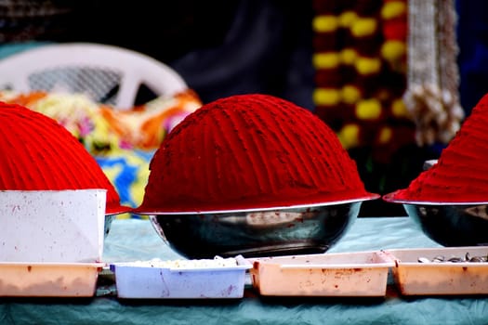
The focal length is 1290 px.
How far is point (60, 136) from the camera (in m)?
2.04
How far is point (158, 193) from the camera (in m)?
2.03
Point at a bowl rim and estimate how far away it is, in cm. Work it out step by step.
Pixel: (258, 208)
Opposite edges: (132, 212), (379, 197)
Size in the image = √((379 − 132)² + (212 − 197)²) = 247 px
Actual size ≈ 38.5 cm
Distance = focal length × actual size ÷ size in the image = 1290 × 38.5 ÷ 247 = 201.1 cm
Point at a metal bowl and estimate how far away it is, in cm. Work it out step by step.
Pixel: (257, 230)
Opposite edges: (162, 236), (351, 223)
Size in the image = √((351 − 162)² + (236 − 223)²) = 189 px
Actual size ≈ 29.3 cm
Distance = focal length × actual size ÷ size in the image = 1290 × 29.3 ÷ 189 = 200.0 cm
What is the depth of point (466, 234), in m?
2.02
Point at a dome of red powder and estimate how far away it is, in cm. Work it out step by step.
Pixel: (250, 161)
Opposite edges: (150, 166), (349, 157)
Size in the image = √((349 − 150)² + (166 − 157)²) = 199 px
Actual size ≈ 30.9 cm
Distance = focal length × actual size ÷ size in the image = 1290 × 30.9 ÷ 199 = 200.3 cm
